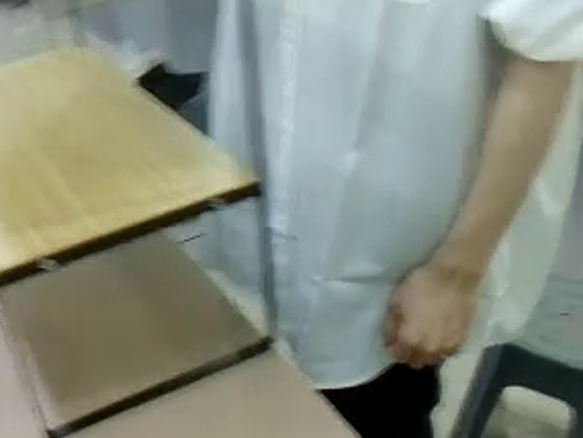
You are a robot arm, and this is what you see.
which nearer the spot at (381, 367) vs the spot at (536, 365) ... spot at (381, 367)
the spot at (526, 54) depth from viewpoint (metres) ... 0.580
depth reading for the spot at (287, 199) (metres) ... 0.750
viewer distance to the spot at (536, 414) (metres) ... 1.567
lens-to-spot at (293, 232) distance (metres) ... 0.752
